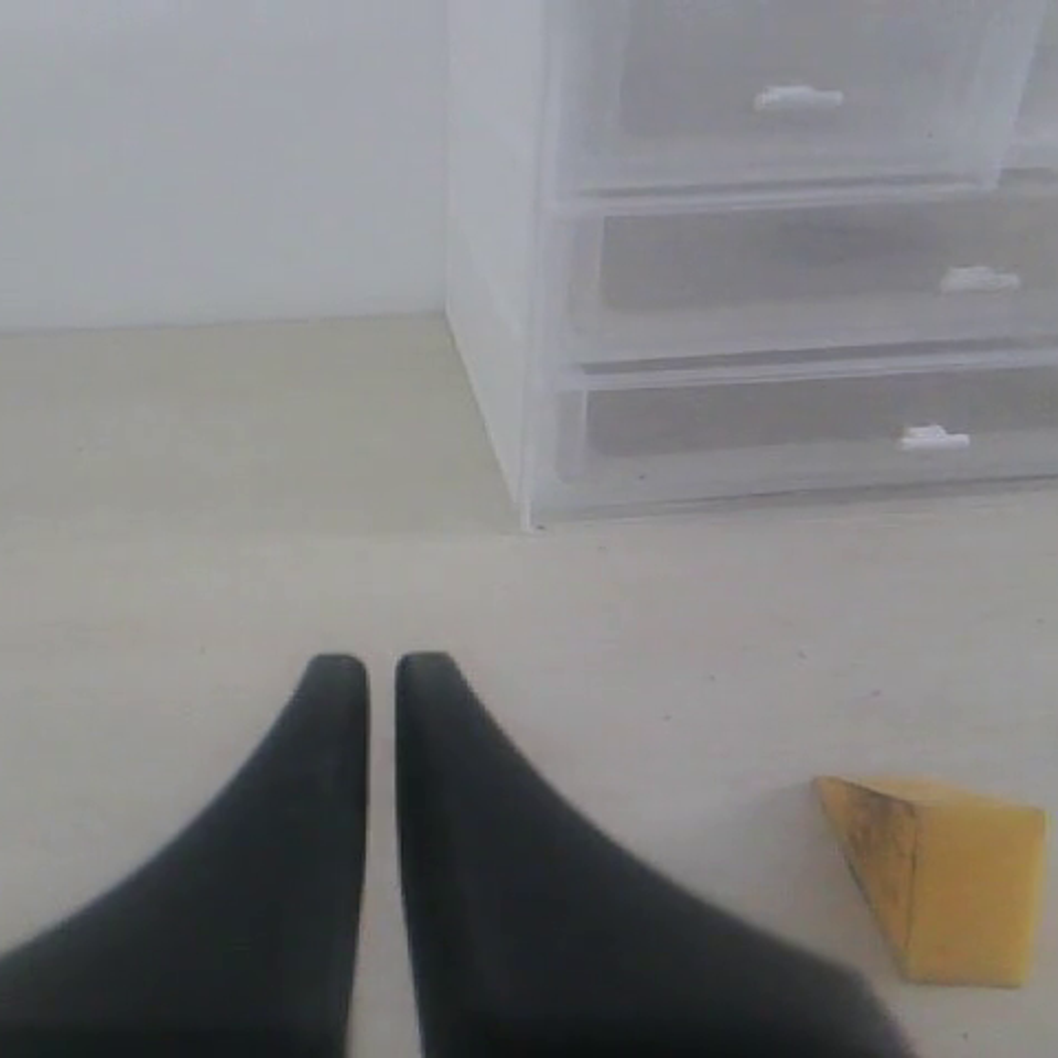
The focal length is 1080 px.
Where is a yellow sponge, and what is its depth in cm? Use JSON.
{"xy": [942, 871], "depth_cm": 29.0}
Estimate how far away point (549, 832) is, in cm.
7.8
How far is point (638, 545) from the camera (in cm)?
47.7
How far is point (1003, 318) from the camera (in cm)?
45.3
